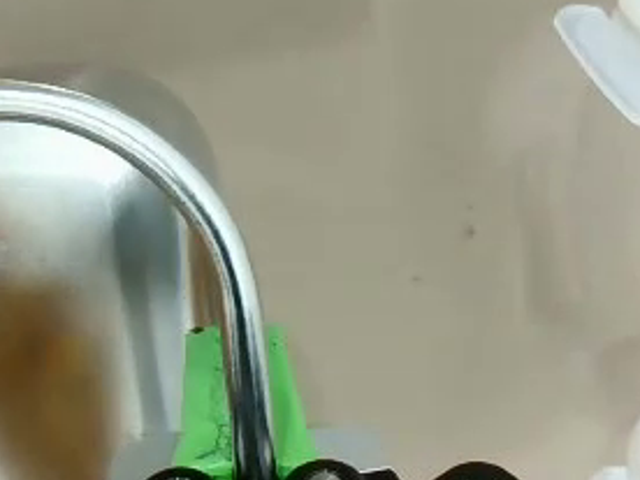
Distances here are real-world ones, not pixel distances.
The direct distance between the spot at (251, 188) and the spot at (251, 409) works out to 17.7 centimetres.
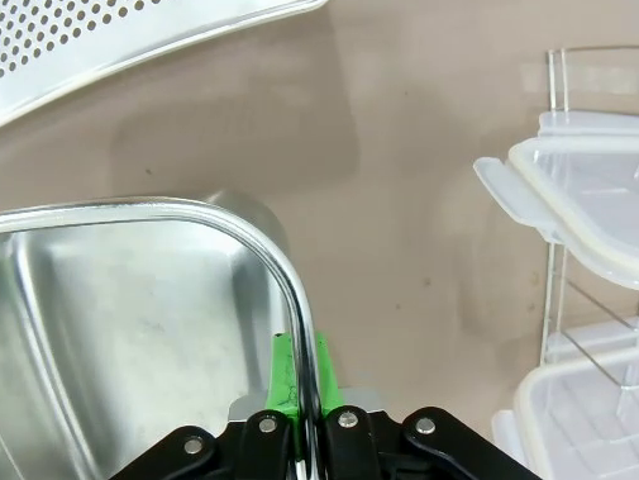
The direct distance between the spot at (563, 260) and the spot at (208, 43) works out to 27.5 centimetres.
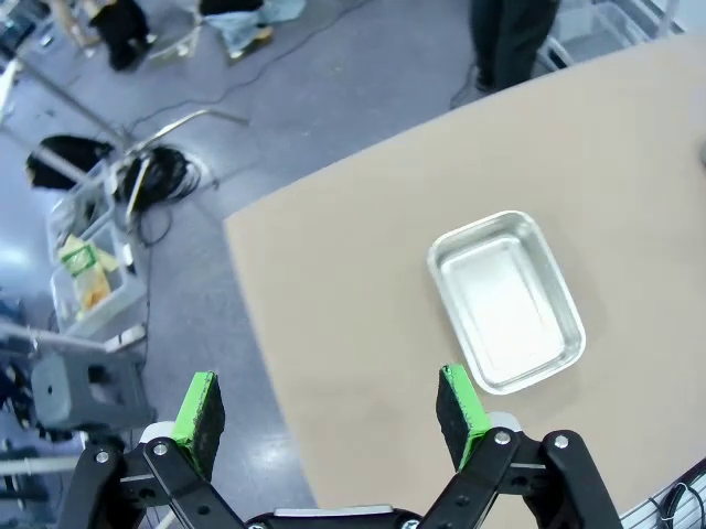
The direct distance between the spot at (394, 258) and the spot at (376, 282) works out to 3.7 centimetres.
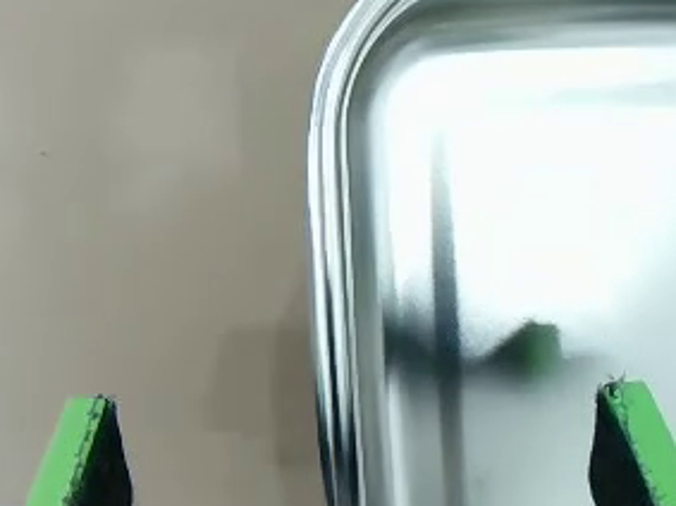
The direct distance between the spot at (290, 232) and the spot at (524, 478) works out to 7.4 centimetres.
